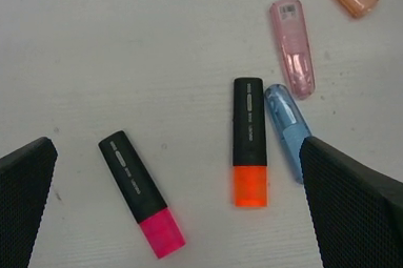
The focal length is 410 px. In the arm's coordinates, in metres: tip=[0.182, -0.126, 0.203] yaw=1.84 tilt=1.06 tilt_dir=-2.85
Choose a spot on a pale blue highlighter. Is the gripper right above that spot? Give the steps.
Pale blue highlighter: at (286, 116)
Spot straight below the gripper: (191, 181)
Error right in the image ≈ 0.079 m
Error up in the image ≈ 0.052 m
Image right, in the arm's axes = (cos(yaw), sin(yaw)) = (cos(1.84), sin(1.84)) = (-0.266, 0.964)
Image up, in the arm's axes = (-sin(yaw), cos(yaw)) = (-0.964, -0.266)
Move = error right × image right + error up × image up = 0.079 × (-0.266, 0.964) + 0.052 × (-0.964, -0.266) = (-0.071, 0.062) m
Target = tip + move = (0.182, -0.126) + (-0.071, 0.062) = (0.111, -0.064) m
Length of the move = √((-0.071)² + 0.062²) = 0.094 m
Lined up (within 0.02 m)? 0.094 ≥ 0.02, so no
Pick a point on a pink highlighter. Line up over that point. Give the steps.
Pink highlighter: at (143, 195)
Spot straight below the gripper: (191, 181)
Error right in the image ≈ -0.036 m
Error up in the image ≈ -0.011 m
Image right, in the arm's axes = (cos(yaw), sin(yaw)) = (cos(1.84), sin(1.84)) = (-0.266, 0.964)
Image up, in the arm's axes = (-sin(yaw), cos(yaw)) = (-0.964, -0.266)
Move = error right × image right + error up × image up = -0.036 × (-0.266, 0.964) + (-0.011) × (-0.964, -0.266) = (0.020, -0.032) m
Target = tip + move = (0.182, -0.126) + (0.020, -0.032) = (0.202, -0.158) m
Length of the move = √(0.020² + (-0.032)²) = 0.038 m
Lined up already (within 0.02 m)? 0.038 ≥ 0.02, so no
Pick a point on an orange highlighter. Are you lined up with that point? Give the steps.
Orange highlighter: at (249, 143)
Spot straight below the gripper: (191, 181)
Error right in the image ≈ 0.048 m
Error up in the image ≈ 0.029 m
Image right, in the arm's axes = (cos(yaw), sin(yaw)) = (cos(1.84), sin(1.84)) = (-0.266, 0.964)
Image up, in the arm's axes = (-sin(yaw), cos(yaw)) = (-0.964, -0.266)
Move = error right × image right + error up × image up = 0.048 × (-0.266, 0.964) + 0.029 × (-0.964, -0.266) = (-0.041, 0.039) m
Target = tip + move = (0.182, -0.126) + (-0.041, 0.039) = (0.141, -0.087) m
Length of the move = √((-0.041)² + 0.039²) = 0.057 m
Lined up (within 0.02 m)? 0.057 ≥ 0.02, so no
